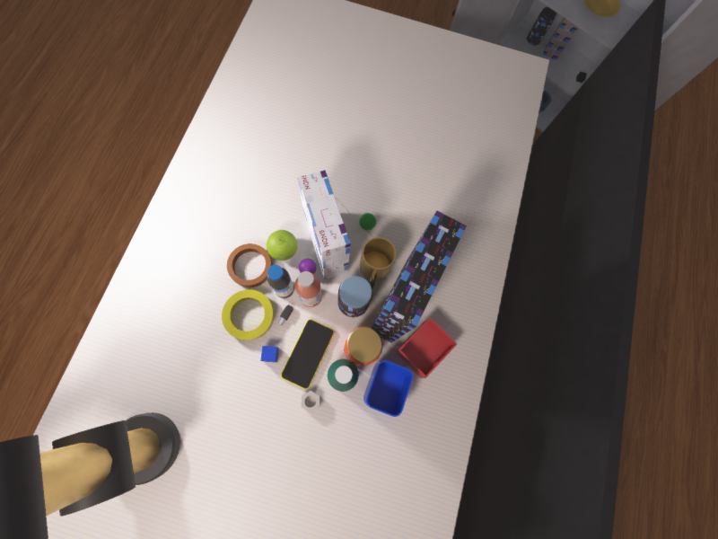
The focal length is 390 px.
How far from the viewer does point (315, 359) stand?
86.5 cm

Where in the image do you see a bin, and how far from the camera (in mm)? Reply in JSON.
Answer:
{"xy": [388, 388], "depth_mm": 862}

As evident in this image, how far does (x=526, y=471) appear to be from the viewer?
0.86 meters

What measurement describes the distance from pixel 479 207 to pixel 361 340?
0.50 metres

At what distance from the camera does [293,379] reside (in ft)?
2.79

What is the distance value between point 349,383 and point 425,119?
737mm

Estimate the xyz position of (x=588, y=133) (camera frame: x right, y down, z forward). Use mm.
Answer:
(627, -372, 1064)

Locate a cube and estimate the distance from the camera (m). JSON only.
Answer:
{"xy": [269, 354], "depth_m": 0.840}

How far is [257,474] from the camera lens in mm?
804

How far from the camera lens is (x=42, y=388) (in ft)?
5.29

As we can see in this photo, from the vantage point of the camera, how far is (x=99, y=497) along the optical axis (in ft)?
1.90

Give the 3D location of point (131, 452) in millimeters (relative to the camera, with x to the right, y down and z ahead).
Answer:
(-392, 314, 670)

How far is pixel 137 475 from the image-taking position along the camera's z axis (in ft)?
2.50

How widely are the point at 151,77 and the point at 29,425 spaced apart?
1.73 meters

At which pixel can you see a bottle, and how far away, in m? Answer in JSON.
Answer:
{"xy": [309, 289], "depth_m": 0.773}

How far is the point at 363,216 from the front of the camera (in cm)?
93.2

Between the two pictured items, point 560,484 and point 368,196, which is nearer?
point 560,484

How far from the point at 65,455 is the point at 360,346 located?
1.522 feet

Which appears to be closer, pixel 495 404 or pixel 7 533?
pixel 7 533

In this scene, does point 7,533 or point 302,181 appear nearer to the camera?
point 7,533
